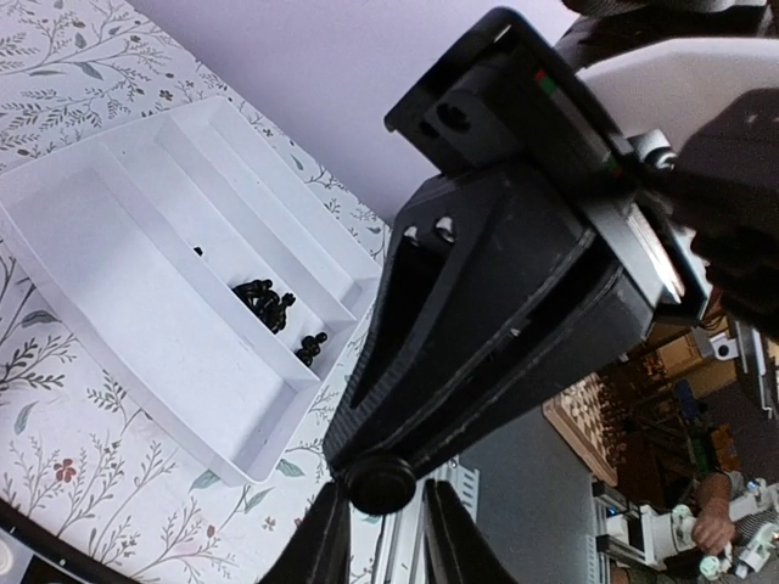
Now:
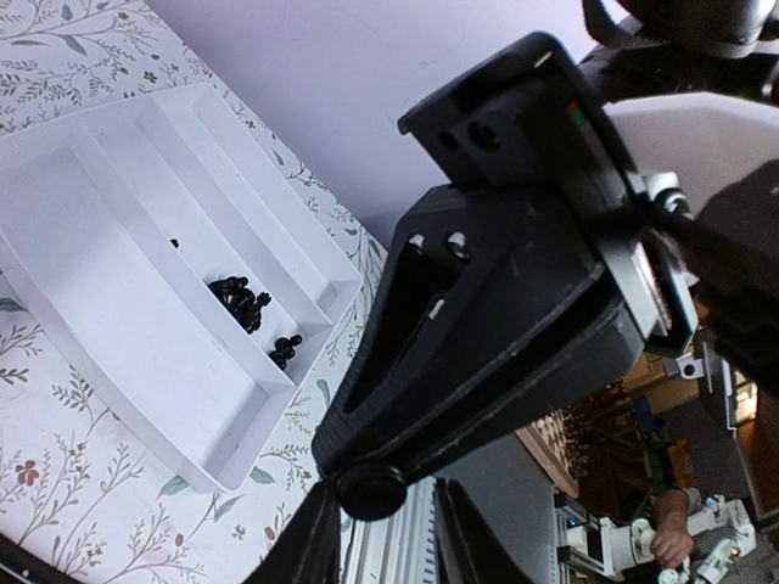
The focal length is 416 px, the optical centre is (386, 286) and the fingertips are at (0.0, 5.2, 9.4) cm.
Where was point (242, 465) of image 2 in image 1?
[271, 459]
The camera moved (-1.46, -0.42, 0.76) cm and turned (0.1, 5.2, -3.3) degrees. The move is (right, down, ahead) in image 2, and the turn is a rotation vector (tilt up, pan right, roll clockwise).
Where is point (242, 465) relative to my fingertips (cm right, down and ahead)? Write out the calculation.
In image 1: (271, 459)
Lens distortion: too large to triangulate
Depth ≈ 23.9 cm
Right of the camera ≈ -9.2 cm
Down from the camera ≈ 11.5 cm
From the fingertips = (right, down, depth) − fingertips = (-9.2, 11.5, 23.9) − (0.0, 5.2, 9.4) = (-9.2, 6.3, 14.5) cm
Between the fingers? no
